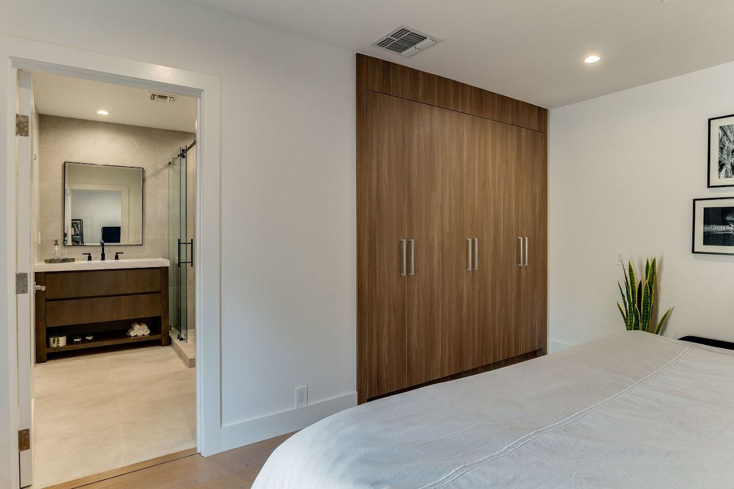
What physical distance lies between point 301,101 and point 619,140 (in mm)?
2792

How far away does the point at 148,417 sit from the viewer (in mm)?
2873

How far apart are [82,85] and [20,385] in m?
2.54

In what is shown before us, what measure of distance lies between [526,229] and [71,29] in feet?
12.0

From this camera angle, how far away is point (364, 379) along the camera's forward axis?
2949 mm

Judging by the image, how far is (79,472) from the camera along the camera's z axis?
2.19m

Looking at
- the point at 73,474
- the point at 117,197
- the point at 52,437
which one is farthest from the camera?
the point at 117,197

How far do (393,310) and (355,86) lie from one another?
5.26ft

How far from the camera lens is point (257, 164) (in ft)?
8.18

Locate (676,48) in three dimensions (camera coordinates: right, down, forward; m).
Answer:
(2.03, -1.29, 2.77)

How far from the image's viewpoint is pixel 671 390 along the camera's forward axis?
4.84ft

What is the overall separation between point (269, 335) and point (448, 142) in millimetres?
2037

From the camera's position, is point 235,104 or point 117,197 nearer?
point 235,104

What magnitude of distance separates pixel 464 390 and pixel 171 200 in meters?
4.49

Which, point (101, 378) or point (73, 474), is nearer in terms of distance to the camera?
point (73, 474)

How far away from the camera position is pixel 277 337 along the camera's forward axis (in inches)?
102

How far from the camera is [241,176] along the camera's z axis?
2438mm

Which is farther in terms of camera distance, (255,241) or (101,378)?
(101,378)

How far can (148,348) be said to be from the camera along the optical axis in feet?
15.0

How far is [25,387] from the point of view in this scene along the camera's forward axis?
2.06 meters

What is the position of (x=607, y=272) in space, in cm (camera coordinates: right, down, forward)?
(215, 26, 378)

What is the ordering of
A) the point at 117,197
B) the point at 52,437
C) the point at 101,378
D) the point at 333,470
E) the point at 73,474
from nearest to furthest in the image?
1. the point at 333,470
2. the point at 73,474
3. the point at 52,437
4. the point at 101,378
5. the point at 117,197

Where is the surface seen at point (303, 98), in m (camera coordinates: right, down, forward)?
(-0.40, -0.92, 2.67)
